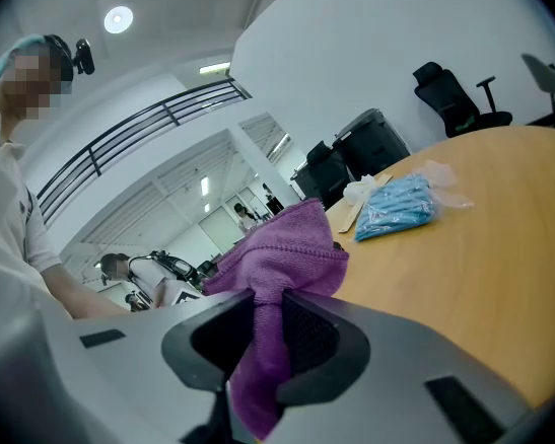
Please tell me whether the surface at x=320, y=130 or the surface at x=268, y=292 is farther from the camera.
Answer:
surface at x=320, y=130
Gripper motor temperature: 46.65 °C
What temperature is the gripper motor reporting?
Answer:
The gripper motor is reporting 46.65 °C.
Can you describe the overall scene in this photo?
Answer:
A gripper holds up a purple cloth beside a wooden table in a bright indoor space with white walls. A person wearing head-mounted gear stands on the left, and other people are in the background. There is also a railing higher up and a black office chair near the wall.
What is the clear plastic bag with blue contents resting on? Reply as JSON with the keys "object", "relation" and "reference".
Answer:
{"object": "clear plastic bag with blue contents", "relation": "on", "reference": "wooden table"}
quick check: the surface at x=328, y=80 or the surface at x=287, y=99 closer to cam?
Answer:
surface at x=328, y=80
camera to the purple cloth at x=280, y=251 distance pls
[m] Digits only.
Answer:
0.10
Estimate the distance between the camera and the surface at x=345, y=172. [m] Digits only.
Answer:
1.53
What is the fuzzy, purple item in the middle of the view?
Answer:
It is a piece of cloth, like a small towel.
